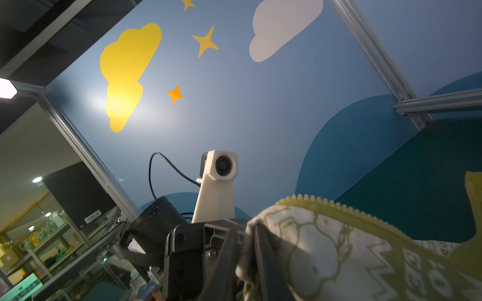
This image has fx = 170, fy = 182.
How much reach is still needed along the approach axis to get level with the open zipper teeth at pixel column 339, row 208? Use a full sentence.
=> To be level with the open zipper teeth at pixel column 339, row 208, the gripper must still advance 0.7cm.
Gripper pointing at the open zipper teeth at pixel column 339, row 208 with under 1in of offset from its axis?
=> no
